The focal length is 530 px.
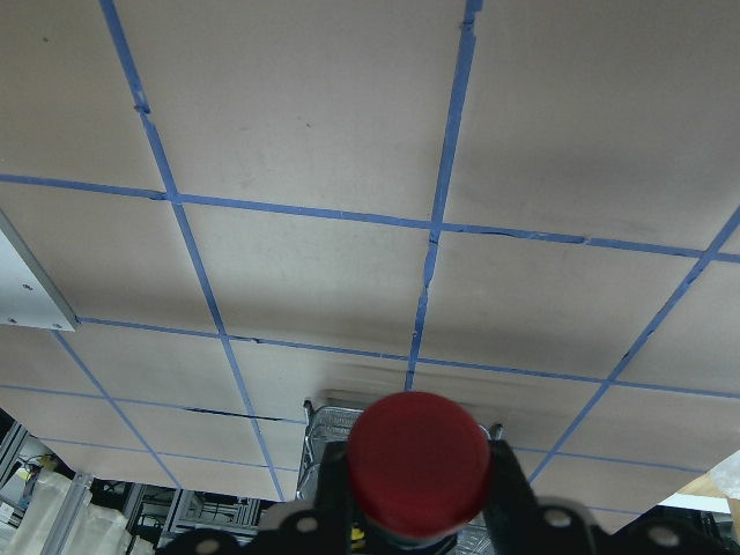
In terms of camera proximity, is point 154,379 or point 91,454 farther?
point 91,454

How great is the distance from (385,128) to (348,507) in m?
0.319

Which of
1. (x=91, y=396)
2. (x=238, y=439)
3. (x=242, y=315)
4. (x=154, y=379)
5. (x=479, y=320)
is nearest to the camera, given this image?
(x=479, y=320)

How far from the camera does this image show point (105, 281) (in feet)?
2.003

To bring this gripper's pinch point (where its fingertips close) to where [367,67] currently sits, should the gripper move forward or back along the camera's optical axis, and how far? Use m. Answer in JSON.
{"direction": "forward", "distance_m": 0.207}

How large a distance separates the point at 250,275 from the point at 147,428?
56.3 centimetres

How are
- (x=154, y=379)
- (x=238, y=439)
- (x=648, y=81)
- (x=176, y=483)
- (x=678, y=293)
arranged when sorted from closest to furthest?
(x=648, y=81), (x=678, y=293), (x=154, y=379), (x=238, y=439), (x=176, y=483)

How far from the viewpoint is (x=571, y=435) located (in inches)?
30.62

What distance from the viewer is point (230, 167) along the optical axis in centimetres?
45.3

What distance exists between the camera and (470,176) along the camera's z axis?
43.0 cm

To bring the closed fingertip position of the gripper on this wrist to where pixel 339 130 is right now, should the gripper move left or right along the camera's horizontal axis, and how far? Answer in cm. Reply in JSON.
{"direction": "left", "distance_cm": 3.9}

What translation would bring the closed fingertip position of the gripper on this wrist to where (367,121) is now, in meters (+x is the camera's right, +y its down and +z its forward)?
(-0.018, -0.175, 0.241)

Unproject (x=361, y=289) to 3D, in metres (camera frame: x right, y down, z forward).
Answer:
(-0.015, 0.014, 0.565)

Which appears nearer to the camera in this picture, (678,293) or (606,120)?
(606,120)

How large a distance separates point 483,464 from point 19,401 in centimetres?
106.0

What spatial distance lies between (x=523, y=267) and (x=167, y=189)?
33.7cm

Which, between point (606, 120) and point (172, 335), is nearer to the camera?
point (606, 120)

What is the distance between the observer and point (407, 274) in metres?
0.537

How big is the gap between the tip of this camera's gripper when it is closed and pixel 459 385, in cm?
55.9

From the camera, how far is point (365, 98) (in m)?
0.386

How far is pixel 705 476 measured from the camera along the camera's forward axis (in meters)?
0.915

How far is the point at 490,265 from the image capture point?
51.1 cm

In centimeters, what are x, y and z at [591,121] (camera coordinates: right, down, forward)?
(15.3, -11.0, 37.9)

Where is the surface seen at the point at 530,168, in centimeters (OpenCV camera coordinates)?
(12.1, -8.5, 41.7)

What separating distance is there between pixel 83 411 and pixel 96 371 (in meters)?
0.192

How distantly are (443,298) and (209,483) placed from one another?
893 mm

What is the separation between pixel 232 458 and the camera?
104.2 centimetres
